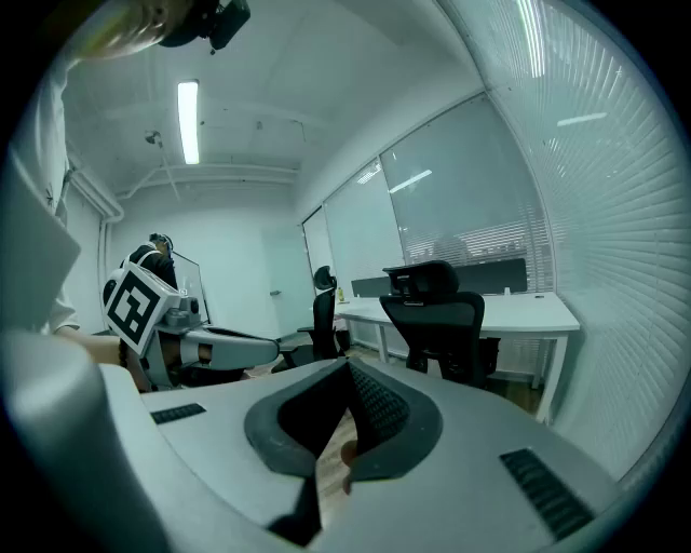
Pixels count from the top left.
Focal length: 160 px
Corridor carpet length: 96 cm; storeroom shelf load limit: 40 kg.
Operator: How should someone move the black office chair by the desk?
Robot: Hold the backrest and roll it gently
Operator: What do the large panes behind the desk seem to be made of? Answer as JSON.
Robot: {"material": "glass"}
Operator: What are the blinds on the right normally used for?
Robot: Blocking light and giving privacy
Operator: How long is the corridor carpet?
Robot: The corridor carpet is 96 cm long.
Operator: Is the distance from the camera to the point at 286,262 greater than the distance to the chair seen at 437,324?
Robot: Yes.
